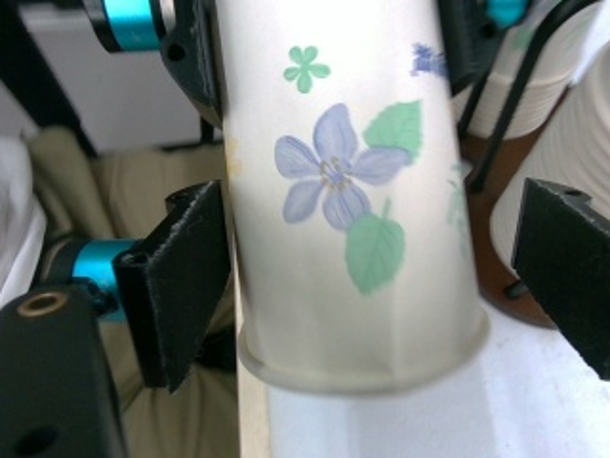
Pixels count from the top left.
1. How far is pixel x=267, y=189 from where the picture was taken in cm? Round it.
10
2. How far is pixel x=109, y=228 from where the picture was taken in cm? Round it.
36
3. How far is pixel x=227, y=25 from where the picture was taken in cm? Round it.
11
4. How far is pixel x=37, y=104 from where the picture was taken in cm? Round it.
49
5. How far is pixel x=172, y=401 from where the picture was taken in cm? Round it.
32
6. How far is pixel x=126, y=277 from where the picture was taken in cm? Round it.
7
